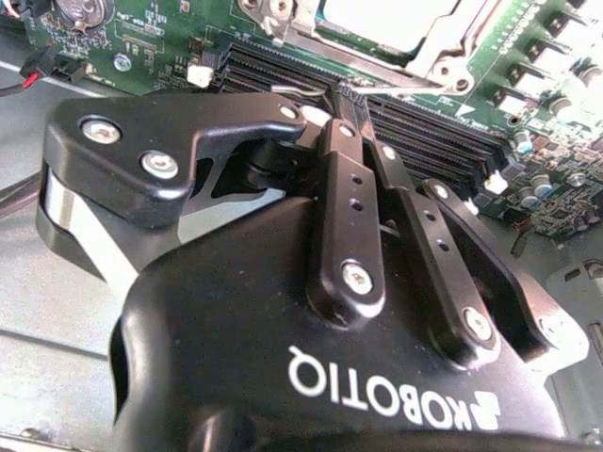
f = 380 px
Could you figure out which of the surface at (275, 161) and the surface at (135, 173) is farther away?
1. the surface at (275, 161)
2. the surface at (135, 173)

1

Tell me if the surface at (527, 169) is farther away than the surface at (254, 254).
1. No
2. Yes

2

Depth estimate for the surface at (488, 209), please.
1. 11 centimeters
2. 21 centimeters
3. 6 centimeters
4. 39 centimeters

2

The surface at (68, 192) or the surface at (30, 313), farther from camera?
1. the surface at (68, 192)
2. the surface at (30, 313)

2

